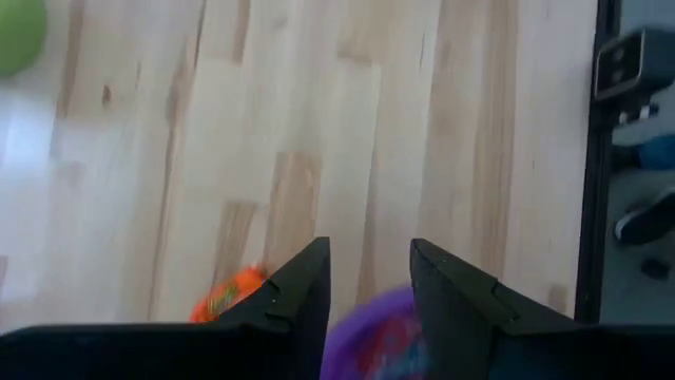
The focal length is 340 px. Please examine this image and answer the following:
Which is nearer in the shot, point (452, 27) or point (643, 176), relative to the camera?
point (452, 27)

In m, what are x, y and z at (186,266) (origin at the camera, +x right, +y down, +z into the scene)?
(-0.141, 0.067, 0.310)

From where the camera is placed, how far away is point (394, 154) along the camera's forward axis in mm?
307

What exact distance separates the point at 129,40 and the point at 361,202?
0.272 meters

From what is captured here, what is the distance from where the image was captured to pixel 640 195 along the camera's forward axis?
3.483 feet

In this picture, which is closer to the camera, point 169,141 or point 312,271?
point 312,271

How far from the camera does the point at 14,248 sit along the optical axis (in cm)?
32.0

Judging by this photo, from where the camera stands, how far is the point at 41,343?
0.115 feet

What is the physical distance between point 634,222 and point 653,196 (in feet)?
0.396

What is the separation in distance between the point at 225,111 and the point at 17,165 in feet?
0.685

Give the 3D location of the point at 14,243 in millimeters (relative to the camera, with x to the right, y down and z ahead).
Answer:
(-308, 47, 320)

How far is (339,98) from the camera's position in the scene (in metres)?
0.313

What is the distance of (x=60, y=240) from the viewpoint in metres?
0.318

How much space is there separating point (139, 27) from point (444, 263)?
14.64 inches

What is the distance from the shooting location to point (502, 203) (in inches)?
11.78

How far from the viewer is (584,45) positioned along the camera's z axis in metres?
0.304

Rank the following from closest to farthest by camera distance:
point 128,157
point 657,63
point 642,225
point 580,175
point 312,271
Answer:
point 312,271 < point 657,63 < point 580,175 < point 128,157 < point 642,225

